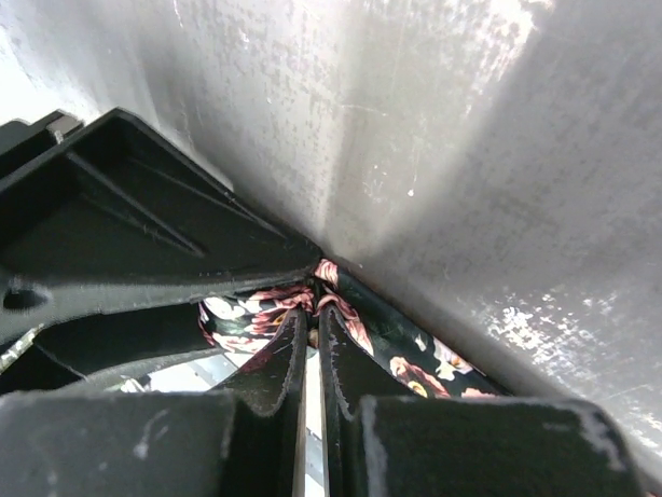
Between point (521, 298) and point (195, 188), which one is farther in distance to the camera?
point (195, 188)

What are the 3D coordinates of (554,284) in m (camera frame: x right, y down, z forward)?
(0.047, 0.008, 0.089)

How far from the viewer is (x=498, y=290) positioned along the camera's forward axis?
101 mm

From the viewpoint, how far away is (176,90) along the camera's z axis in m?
0.14

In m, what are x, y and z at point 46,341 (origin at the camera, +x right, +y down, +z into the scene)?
(-0.097, 0.032, 0.141)

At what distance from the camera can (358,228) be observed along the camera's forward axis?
0.395 ft

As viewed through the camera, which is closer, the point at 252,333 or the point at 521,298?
the point at 521,298

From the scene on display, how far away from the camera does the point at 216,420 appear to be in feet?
0.11

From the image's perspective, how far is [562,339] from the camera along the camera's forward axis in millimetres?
97

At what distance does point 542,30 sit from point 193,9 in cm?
8.5

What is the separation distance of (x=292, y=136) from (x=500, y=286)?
0.07 meters

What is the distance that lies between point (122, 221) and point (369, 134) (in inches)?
3.10

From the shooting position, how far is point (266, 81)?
0.351ft

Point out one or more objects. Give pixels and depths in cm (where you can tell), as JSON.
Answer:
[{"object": "flat strip", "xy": [414, 369], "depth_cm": 13.4}, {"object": "coil", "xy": [315, 313]}]

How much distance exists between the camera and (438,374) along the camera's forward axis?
12.8 centimetres

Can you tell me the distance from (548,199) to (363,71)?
0.04m

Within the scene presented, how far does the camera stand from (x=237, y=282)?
4.94 inches

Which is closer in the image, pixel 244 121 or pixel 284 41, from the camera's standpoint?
pixel 284 41
